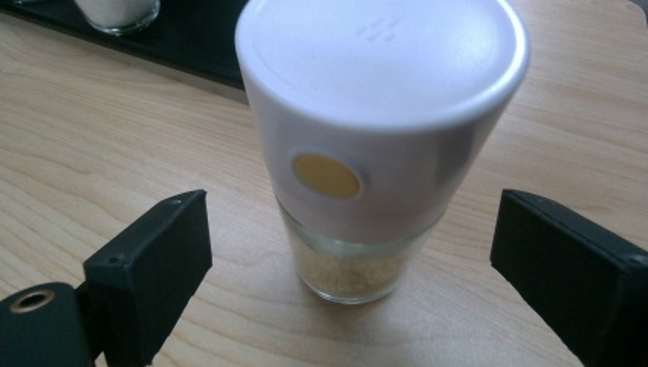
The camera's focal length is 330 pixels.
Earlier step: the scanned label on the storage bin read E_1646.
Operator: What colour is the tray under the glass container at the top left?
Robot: Black
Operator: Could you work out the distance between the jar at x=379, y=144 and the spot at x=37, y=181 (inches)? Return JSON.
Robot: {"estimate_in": 9}
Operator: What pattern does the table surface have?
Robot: light wood grain
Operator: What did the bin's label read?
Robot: The bin's label read E_1646.
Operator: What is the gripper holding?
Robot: The gripper isn't holding anything; its jaws are open on either side of the shaker.
